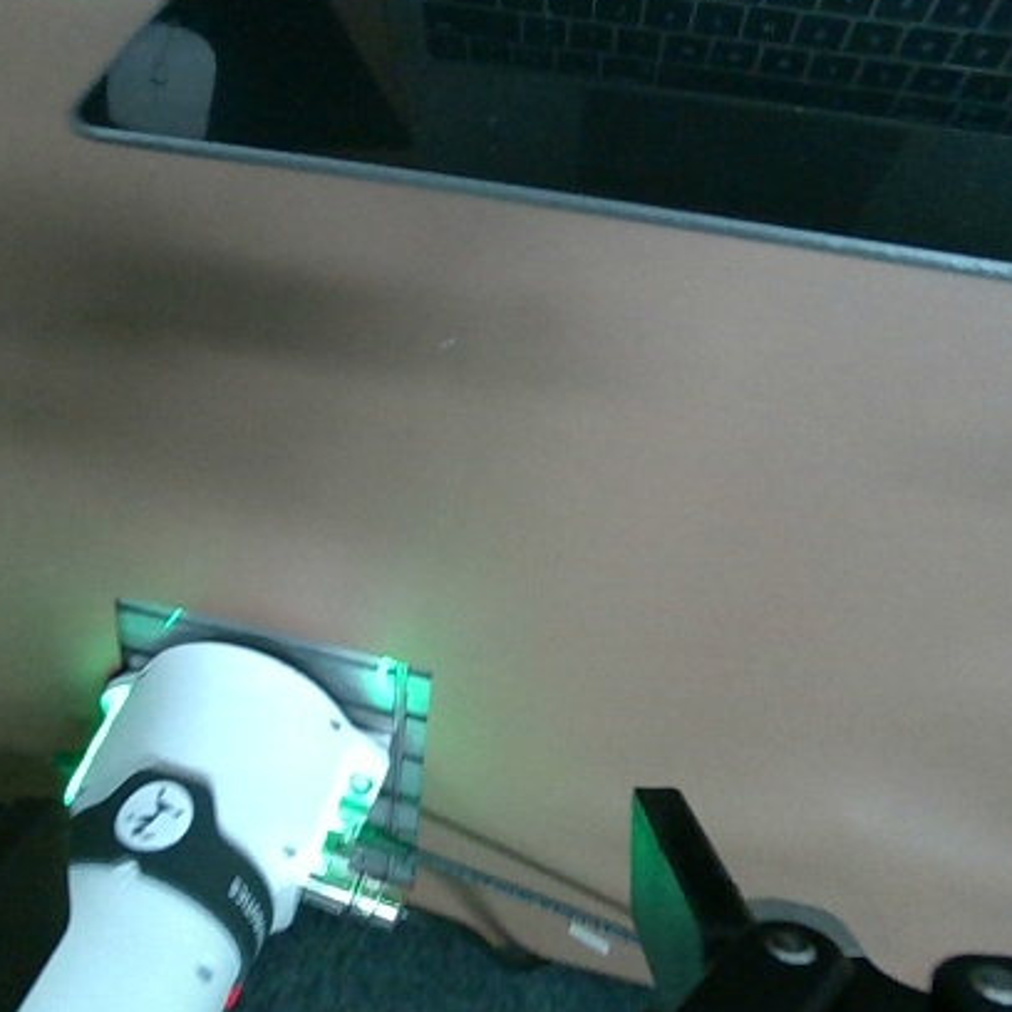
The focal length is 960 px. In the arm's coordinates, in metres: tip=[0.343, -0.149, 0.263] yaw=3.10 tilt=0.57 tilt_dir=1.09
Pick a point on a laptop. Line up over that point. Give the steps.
Laptop: at (899, 53)
Spot straight below the gripper: (566, 222)
Offset right in the picture ~ 0.108 m
Offset up in the picture ~ 0.069 m
Picture right, in the arm's axes = (cos(yaw), sin(yaw)) = (cos(3.10), sin(3.10)) = (-0.999, 0.042)
Picture up, in the arm's axes = (-sin(yaw), cos(yaw)) = (-0.042, -0.999)
Move = offset right * picture right + offset up * picture up = 0.108 * (-0.999, 0.042) + 0.069 * (-0.042, -0.999) = (-0.111, -0.064) m
New position = tip + move = (0.343, -0.149) + (-0.111, -0.064) = (0.232, -0.213) m
Length of the move = sqrt((-0.111)**2 + (-0.064)**2) = 0.128 m
Already lined up (within 0.02 m)? 0.128 >= 0.02, so no
